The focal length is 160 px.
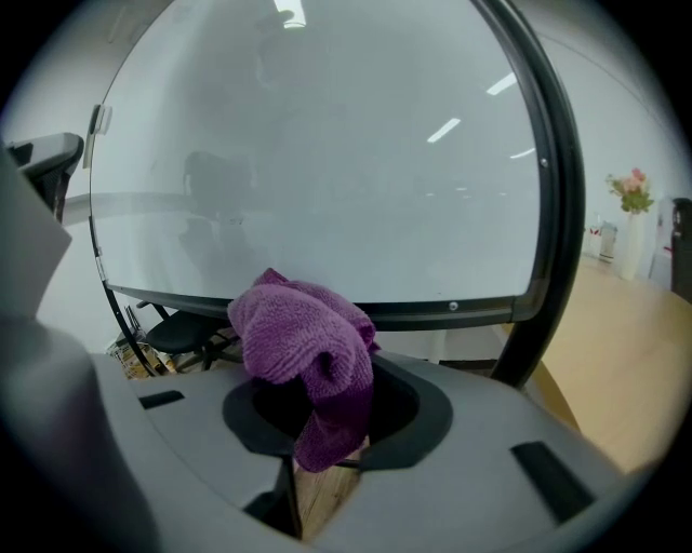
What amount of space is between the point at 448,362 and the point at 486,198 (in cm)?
98.2

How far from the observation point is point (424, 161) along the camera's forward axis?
162 millimetres

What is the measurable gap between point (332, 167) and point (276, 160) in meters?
0.089

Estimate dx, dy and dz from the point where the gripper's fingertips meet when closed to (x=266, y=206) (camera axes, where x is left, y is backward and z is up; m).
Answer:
(0.102, -0.112, 0.148)

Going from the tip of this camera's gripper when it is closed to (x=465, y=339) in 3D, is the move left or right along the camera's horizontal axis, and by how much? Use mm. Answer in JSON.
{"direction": "right", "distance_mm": 664}

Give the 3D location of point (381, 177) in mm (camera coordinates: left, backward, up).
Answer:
(-49, -177, 113)

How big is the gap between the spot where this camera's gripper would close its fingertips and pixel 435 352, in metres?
0.913

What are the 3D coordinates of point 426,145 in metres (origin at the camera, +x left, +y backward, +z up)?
(-0.105, -0.156, 0.155)

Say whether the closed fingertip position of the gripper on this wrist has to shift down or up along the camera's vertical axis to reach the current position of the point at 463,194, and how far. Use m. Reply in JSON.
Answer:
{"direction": "up", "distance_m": 0.146}

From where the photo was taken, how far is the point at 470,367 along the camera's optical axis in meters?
0.732

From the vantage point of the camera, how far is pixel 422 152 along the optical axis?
0.160 metres

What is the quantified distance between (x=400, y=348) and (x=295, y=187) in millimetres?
891

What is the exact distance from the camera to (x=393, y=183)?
17.5cm

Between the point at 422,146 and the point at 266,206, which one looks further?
the point at 266,206

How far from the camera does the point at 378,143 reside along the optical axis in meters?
0.168

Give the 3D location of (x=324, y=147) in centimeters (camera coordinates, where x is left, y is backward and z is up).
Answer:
(2.1, -18.3, 16.3)

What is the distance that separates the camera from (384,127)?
16.2cm

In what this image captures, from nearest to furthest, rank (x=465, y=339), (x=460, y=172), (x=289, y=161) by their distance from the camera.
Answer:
1. (x=460, y=172)
2. (x=289, y=161)
3. (x=465, y=339)

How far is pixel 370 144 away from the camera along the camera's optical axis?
0.171m

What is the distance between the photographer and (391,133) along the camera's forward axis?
0.532ft

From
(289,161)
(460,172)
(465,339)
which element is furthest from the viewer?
(465,339)

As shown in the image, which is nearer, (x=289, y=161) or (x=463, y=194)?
(x=463, y=194)

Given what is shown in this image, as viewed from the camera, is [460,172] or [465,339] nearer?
[460,172]

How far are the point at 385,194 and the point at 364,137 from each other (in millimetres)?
81

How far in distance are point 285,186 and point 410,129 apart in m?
0.181

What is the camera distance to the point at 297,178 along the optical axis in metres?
0.200

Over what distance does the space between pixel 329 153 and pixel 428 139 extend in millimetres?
128
